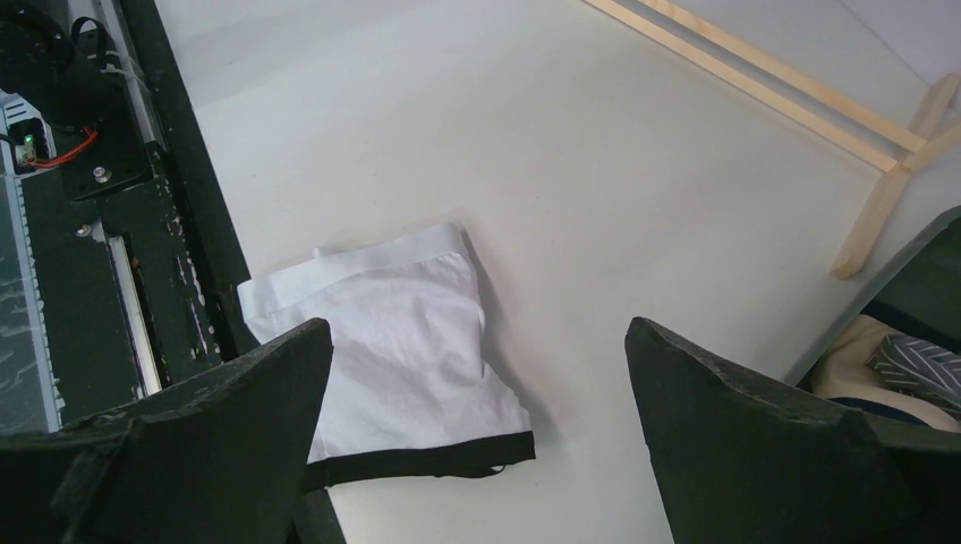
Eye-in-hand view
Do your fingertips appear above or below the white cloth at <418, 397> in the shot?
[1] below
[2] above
[2] above
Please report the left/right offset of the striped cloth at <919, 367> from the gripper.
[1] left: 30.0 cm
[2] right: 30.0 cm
[2] right: 30.0 cm
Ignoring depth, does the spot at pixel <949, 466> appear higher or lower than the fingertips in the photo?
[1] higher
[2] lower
[2] lower
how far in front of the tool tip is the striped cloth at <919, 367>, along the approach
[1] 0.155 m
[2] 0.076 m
[2] 0.076 m
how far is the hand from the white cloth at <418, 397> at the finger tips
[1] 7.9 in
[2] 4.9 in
[1] 7.9 in
